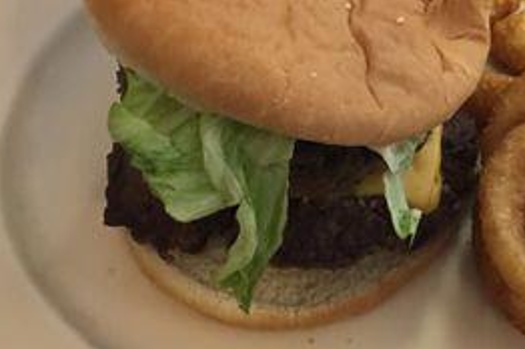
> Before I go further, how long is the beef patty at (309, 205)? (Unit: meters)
0.10 m, roughly.
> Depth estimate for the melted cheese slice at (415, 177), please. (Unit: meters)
Close to 0.45 m.
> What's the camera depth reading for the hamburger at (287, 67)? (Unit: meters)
Roughly 0.41 m from the viewpoint.
